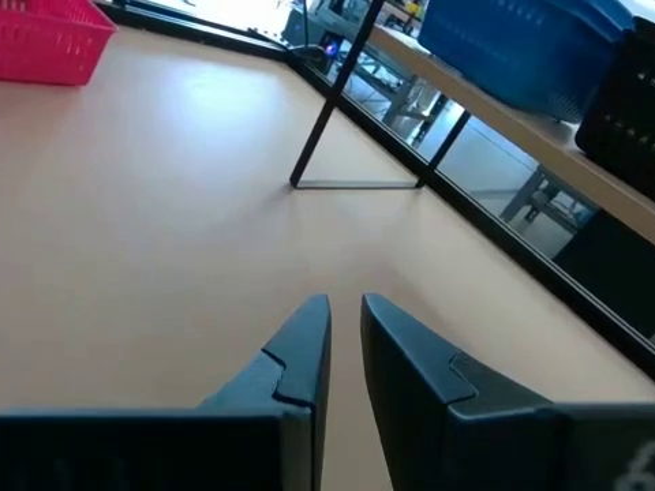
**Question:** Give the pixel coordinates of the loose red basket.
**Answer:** (17,40)

